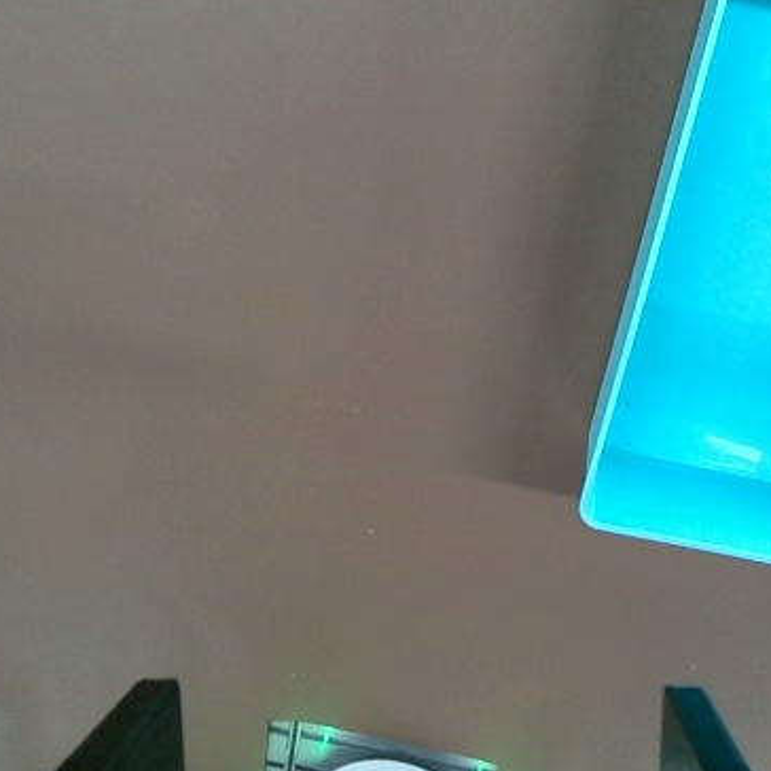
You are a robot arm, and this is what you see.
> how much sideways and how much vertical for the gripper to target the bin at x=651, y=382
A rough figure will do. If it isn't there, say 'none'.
Roughly 13 centimetres to the right and 3 centimetres up.
